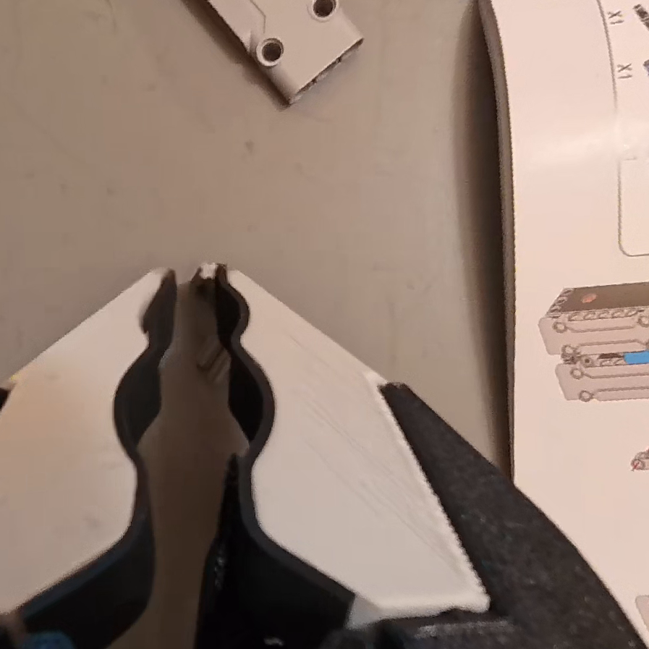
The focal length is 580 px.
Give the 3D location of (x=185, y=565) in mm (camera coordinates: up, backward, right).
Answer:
(-66, -154, -39)

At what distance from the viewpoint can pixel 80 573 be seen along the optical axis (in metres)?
0.062

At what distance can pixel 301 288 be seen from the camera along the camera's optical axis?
6.12 inches

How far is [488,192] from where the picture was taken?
0.159 metres

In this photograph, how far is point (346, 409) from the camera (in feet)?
0.302

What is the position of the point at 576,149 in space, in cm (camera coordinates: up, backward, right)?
(3.9, -14.6, 5.3)

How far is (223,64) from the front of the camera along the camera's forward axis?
0.500 ft

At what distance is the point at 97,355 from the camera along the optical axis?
9.5 centimetres

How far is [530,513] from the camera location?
0.264ft

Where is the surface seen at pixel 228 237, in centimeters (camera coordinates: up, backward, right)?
(2.3, -15.4, -2.7)

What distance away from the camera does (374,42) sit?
0.156 m

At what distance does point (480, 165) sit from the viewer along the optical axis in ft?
0.521
